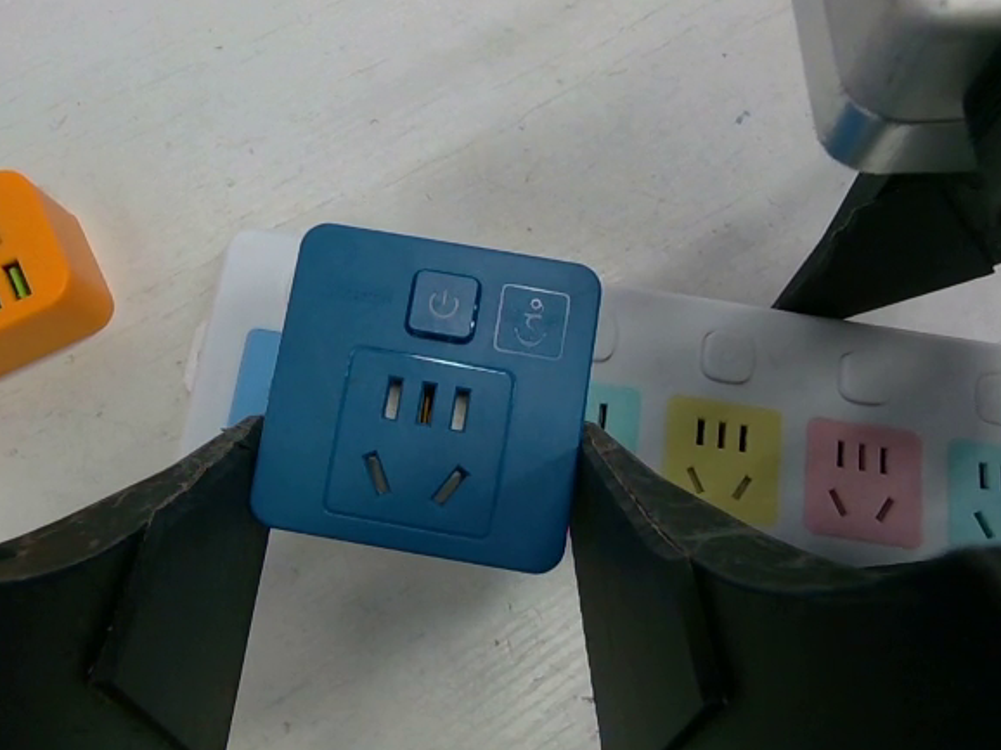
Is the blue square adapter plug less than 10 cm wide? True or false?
True.
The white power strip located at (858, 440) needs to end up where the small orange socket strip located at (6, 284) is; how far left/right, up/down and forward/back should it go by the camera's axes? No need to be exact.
Left 25 cm, then up 5 cm, then forward 0 cm.
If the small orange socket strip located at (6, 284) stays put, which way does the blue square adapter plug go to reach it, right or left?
Left.
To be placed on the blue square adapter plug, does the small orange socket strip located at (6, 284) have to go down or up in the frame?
Down.
